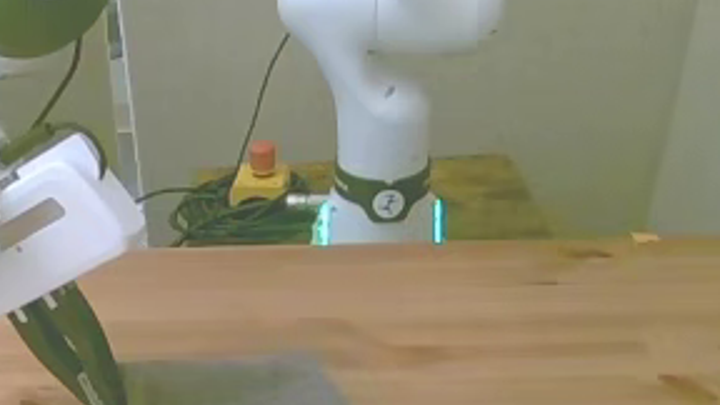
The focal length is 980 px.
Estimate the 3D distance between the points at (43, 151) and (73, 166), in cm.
2.7
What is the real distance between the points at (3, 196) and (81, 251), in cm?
6.2
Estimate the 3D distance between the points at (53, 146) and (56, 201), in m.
0.035
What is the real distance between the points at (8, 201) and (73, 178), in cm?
5.3
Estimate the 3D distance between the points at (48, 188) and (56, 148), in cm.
2.6
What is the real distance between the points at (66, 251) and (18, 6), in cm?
15.8
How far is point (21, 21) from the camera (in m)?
0.564
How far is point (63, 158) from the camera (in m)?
0.615
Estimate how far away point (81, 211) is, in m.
0.622
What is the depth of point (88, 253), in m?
0.635
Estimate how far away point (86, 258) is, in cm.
63.8
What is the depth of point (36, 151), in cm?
63.0
